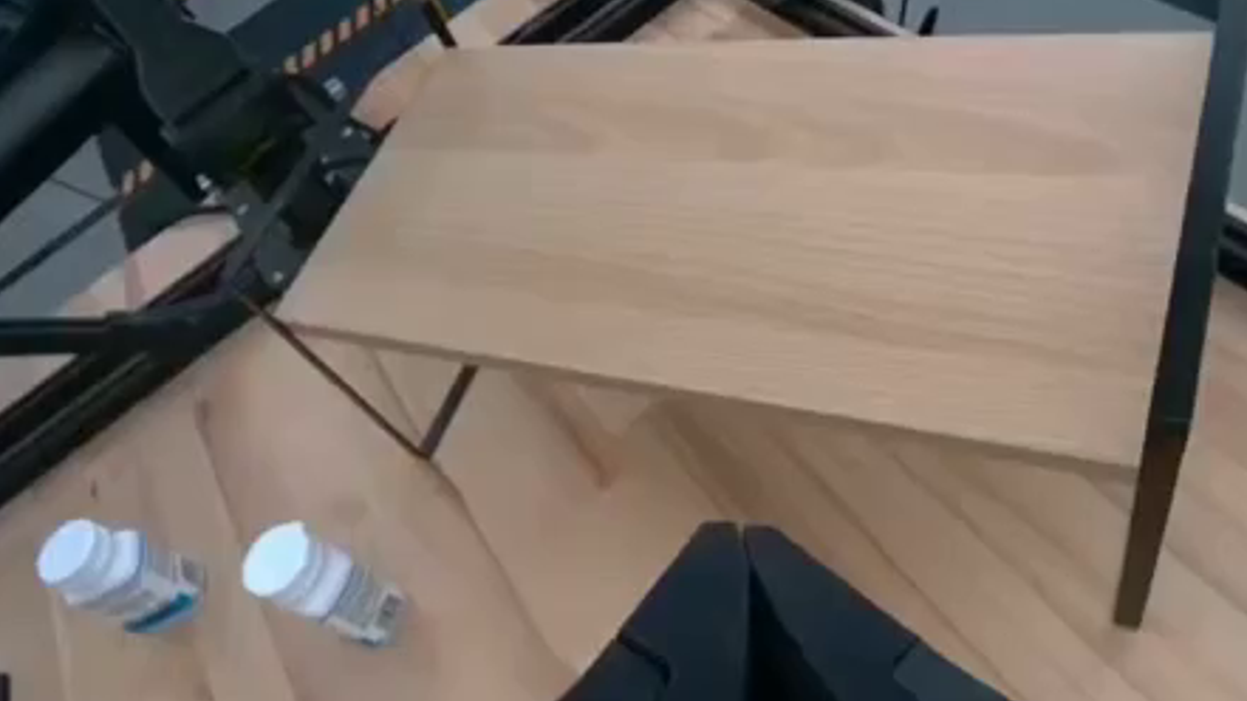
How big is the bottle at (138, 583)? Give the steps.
Physical size ≈ 8.9 cm
Opposite edges: (47, 542), (194, 608)
Size in pixels = √((194 − 47)² + (608 − 542)²) = 161 px
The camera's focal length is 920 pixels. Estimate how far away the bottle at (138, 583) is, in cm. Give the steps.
Distance from the camera = focal length × physical size ÷ size in pixels = 920 × 8.9 ÷ 161 = 50.9 cm
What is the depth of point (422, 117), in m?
0.510
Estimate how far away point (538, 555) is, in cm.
51.1
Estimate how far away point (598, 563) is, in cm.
49.5
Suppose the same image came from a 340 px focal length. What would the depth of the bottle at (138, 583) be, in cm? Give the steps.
Distance from the camera = focal length × physical size ÷ size in pixels = 340 × 8.9 ÷ 161 = 18.8 cm
